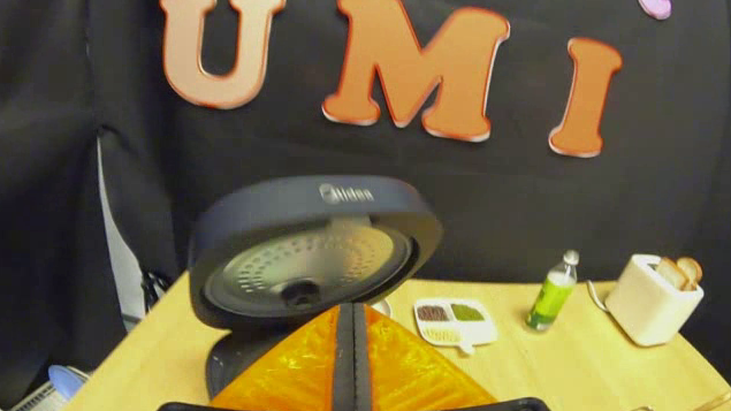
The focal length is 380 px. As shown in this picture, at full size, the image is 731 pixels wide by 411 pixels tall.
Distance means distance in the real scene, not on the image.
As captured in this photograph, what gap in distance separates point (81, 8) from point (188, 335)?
0.869m

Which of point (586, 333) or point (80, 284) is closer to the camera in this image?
point (586, 333)

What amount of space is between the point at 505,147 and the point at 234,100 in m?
0.592

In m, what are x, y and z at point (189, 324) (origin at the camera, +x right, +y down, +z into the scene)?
(-0.317, 0.261, 0.597)

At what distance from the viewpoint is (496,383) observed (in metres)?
0.497

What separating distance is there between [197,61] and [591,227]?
3.364 feet

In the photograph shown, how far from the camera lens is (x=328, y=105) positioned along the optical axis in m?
0.700

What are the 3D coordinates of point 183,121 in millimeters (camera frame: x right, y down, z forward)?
(-428, -213, 769)

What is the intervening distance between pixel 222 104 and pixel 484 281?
77.6 cm

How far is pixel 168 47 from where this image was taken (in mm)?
678

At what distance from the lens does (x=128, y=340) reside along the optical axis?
1.683 feet

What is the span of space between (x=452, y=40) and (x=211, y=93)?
1.739 feet

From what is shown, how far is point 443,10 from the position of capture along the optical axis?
0.603 m

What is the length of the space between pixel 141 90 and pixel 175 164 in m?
0.236

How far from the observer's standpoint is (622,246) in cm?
80.3

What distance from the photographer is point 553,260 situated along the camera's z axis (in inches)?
32.90

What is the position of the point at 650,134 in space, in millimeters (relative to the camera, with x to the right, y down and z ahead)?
(698, -160, 681)

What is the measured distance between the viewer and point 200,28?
0.653 meters

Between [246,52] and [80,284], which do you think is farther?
[80,284]

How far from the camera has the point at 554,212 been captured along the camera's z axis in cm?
78.1
